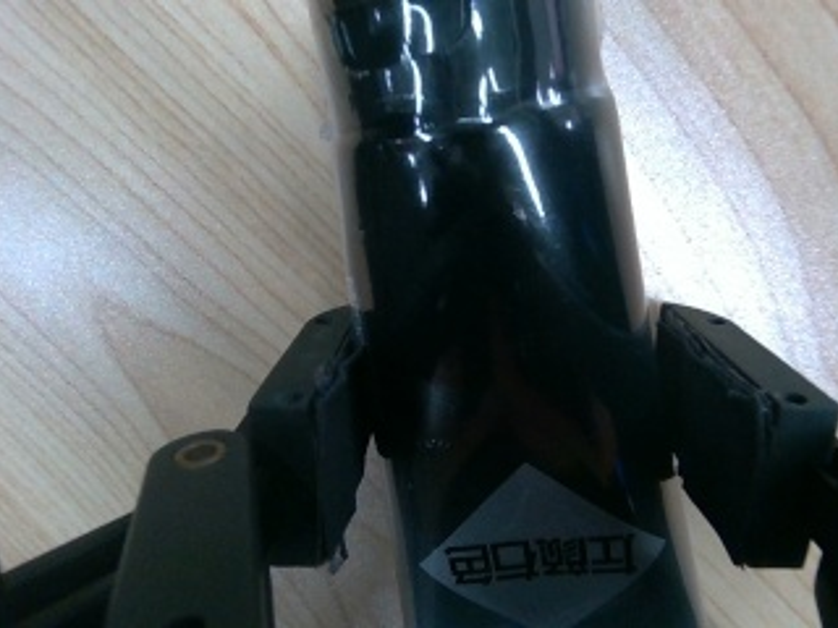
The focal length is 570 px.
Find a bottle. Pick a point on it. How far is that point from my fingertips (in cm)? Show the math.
Where the fingertips would meet: at (510, 346), depth ≈ 11.2 cm
Bottle: at (496, 265), depth ≈ 6.8 cm
Forward = object depth − fingertip depth = 6.8 − 11.2 = -4.4 cm
Right of the fingertips ≈ -0.5 cm
Down from the fingertips ≈ -1.2 cm
Distance = √(forward² + right² + down²) = √((-4.4)² + (-0.5)² + (-1.2)²) = 4.6 cm
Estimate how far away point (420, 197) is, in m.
0.07
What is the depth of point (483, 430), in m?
0.07
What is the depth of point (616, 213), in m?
0.07
